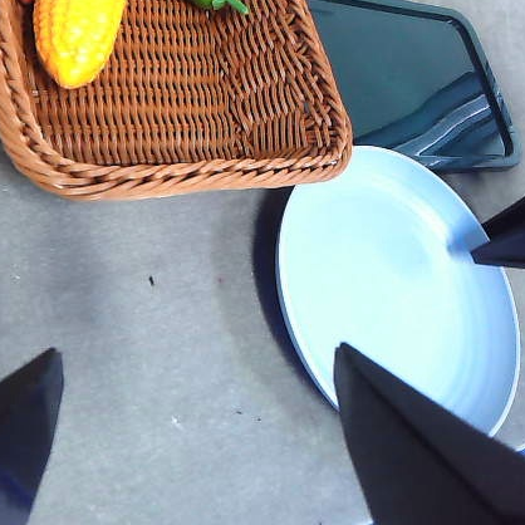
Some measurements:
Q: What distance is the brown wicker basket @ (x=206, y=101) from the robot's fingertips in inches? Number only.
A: 10.4
